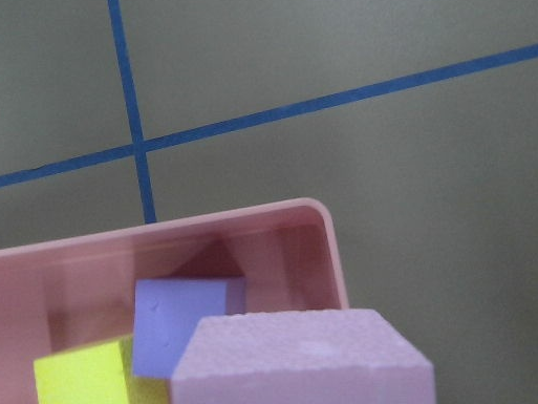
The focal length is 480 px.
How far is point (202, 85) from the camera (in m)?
0.401
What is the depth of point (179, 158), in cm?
39.5
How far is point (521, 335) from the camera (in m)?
0.330
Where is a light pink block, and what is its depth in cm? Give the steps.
Position in the image: (329, 356)
Opposite edges: (184, 356), (423, 356)
Size in the image = 423 - 184 = 239 px
Real size ~ 5.2 cm
Depth = focal length * real size / size in the image = 480 * 5.2 / 239 = 10.4 cm
